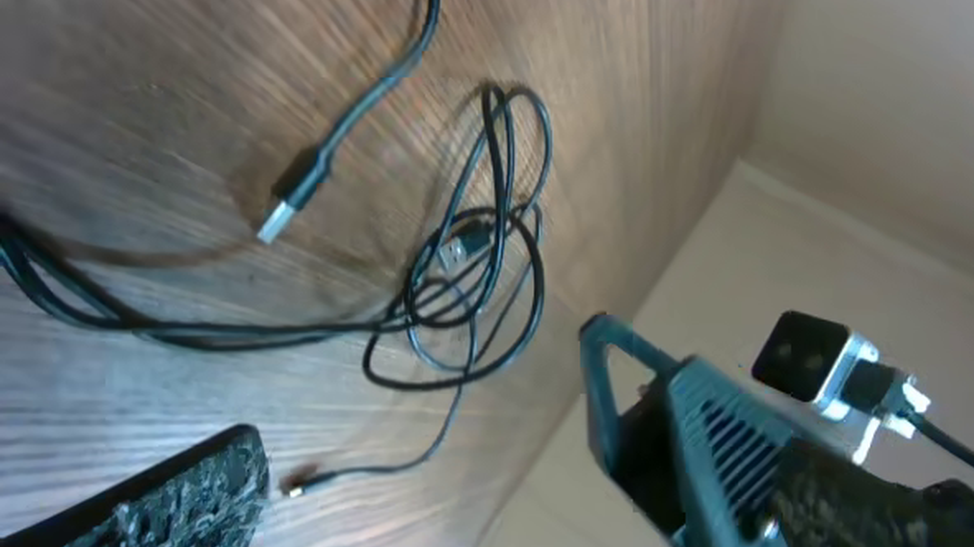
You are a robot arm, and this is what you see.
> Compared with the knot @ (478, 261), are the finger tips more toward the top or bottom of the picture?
Bottom
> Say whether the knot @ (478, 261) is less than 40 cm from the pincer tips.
Yes
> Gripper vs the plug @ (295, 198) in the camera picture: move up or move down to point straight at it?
Up
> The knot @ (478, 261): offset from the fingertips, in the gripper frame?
Left: 2.7 cm, down: 5.4 cm, forward: 19.8 cm
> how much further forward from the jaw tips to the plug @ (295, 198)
Approximately 8.8 cm
